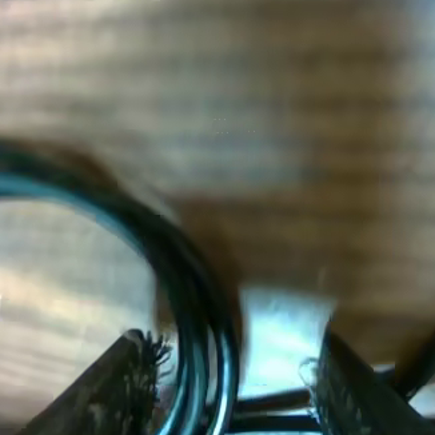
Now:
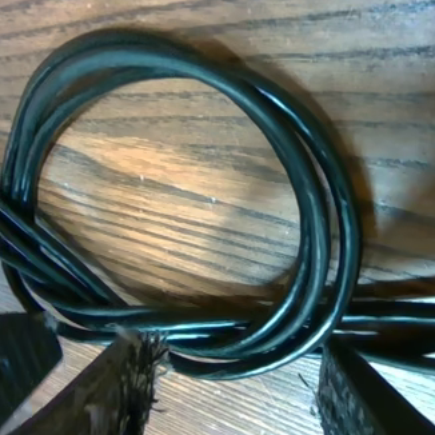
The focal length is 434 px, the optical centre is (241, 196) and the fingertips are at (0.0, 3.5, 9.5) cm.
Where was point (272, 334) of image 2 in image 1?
out of view
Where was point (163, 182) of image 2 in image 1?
[22, 312]
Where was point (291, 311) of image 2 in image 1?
out of view
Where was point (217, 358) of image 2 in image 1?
out of view
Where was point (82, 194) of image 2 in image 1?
out of view
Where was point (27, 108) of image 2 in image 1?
out of view
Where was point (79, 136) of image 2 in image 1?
out of view
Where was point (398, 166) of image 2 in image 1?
[270, 303]
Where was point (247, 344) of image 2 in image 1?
out of view
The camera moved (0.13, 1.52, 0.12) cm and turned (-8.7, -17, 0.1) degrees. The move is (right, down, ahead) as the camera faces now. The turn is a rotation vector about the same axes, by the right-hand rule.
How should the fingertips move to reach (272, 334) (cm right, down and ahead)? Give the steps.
Same point in image 1: out of view, so can't triangulate
Depth ≈ 11.8 cm
Right of the camera = (x - centre x) · depth / focal length = (272 - 241) · 11.8 / 434 = 0.8 cm
Down from the camera = (y - centre y) · depth / focal length = (334 - 196) · 11.8 / 434 = 3.8 cm
Offset = (right, down, depth) - fingertips = (0.8, 3.8, 11.8) - (0.0, 3.5, 9.5) = (0.8, 0.3, 2.3) cm
Is that point where the fingertips would close? no
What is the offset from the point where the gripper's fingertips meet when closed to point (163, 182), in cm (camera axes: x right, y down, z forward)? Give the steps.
Same point in image 1: (22, 312)
Lens distortion: small
With the camera's turn undone = (22, 312) rotated by (8.7, 17, -0.1) degrees = (170, 236)
Shift in y = 236 - 182 = 54 px
Pixels from centre = 236 - 196 = 40 px
Depth = (focal length · move down - pixels from centre · move ahead) / shift = (434 · 1.52 - 40 · 0.12) / 54 = (659.68 - 4.8) / 54 = 654.88 / 54 = 12.1 cm
Right of the camera = (x - centre x) · depth / focal length = (163 - 241) · 12.1 / 434 = -2.2 cm
Down from the camera = (y - centre y) · depth / focal length = (182 - 196) · 12.1 / 434 = -0.4 cm
Offset = (right, down, depth) - fingertips = (-2.2, -0.4, 12.1) - (0.0, 3.5, 9.5) = (-2.2, -3.9, 2.6) cm
Is that point where the fingertips would close? no
